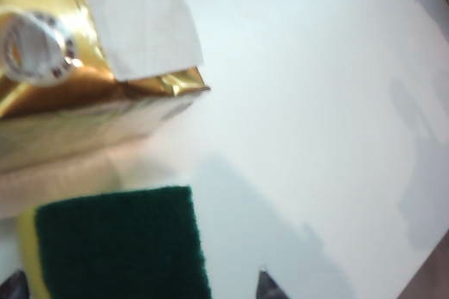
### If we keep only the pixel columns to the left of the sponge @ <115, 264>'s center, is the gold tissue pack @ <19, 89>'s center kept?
Yes.

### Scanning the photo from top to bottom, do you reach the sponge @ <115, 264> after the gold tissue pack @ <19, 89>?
Yes.

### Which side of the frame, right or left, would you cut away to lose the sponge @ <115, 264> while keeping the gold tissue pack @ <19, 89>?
Right.

